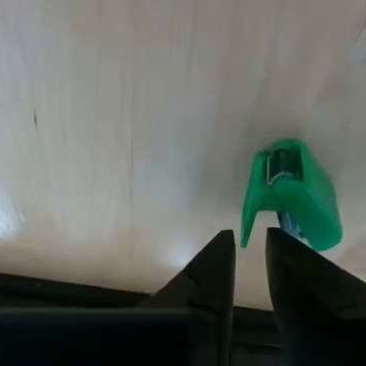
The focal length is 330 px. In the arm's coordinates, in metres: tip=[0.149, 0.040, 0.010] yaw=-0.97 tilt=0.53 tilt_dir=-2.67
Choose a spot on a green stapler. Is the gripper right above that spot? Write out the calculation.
Green stapler: pixel (291, 193)
Spot straight below the gripper: (250, 198)
Gap right in the image ~ 0.010 m
Gap up in the image ~ 0.022 m
Image right, in the arm's axes = (cos(yaw), sin(yaw)) = (cos(-0.97), sin(-0.97)) = (0.565, -0.825)
Image up, in the arm's axes = (-sin(yaw), cos(yaw)) = (0.825, 0.565)
Move = gap right * image right + gap up * image up = 0.010 * (0.565, -0.825) + 0.022 * (0.825, 0.565) = (0.024, 0.004) m
Target = tip + move = (0.149, 0.040) + (0.024, 0.004) = (0.173, 0.044) m
Distance to move = sqrt(0.024**2 + 0.004**2) = 0.024 m
Lined up (within 0.02 m)? 0.024 >= 0.02, so no
